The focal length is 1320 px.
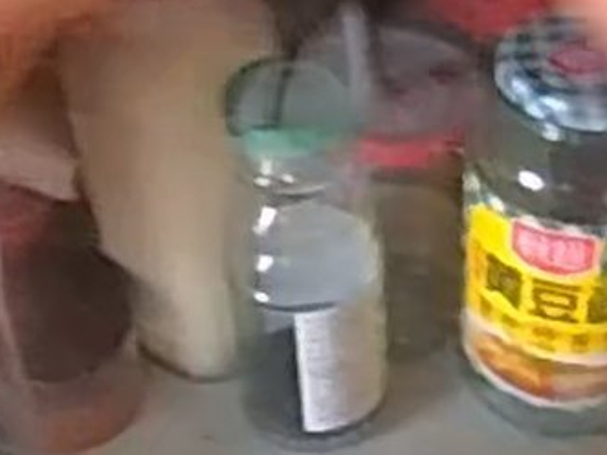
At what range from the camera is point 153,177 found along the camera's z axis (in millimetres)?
520

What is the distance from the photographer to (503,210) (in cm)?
48.2

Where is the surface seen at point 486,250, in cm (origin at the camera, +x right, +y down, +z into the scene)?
(6.9, 0.9, 50.0)

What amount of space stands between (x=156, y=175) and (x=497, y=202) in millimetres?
134

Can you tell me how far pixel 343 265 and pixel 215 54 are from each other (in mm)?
94

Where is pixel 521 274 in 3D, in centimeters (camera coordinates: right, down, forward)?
(8.1, 1.7, 49.2)

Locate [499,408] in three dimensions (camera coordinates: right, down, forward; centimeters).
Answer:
(8.1, 7.5, 55.3)

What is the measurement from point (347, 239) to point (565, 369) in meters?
0.104

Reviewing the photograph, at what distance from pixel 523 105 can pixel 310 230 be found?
0.294 feet

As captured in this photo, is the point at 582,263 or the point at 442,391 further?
the point at 442,391

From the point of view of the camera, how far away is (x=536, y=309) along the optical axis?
497 mm

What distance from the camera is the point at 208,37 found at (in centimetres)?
49.7

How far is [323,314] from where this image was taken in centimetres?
50.1

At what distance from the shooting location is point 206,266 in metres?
0.538

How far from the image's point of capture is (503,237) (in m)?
0.488

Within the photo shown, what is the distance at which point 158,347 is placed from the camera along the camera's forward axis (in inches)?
22.33

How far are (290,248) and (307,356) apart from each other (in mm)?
46

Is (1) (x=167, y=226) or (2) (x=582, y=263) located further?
(1) (x=167, y=226)

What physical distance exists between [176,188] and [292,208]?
0.061 meters

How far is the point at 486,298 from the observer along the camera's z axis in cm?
51.8
